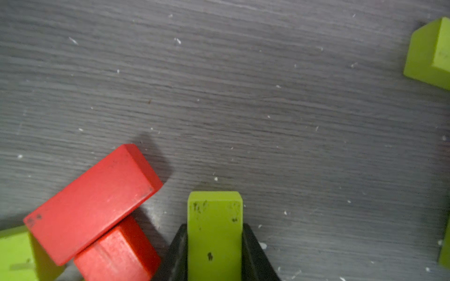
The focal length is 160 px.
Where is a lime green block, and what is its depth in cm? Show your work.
Location: (214, 208)
Opposite edges: (187, 236), (241, 236)
Apparent size = 241 − 187 = 54 px
Actual size ≈ 2.8 cm
Distance from the camera = focal length × actual size / apparent size = 160 × 2.8 / 54 = 8.3 cm
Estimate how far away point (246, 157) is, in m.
0.097
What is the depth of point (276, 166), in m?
0.098
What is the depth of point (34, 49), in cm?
9.1
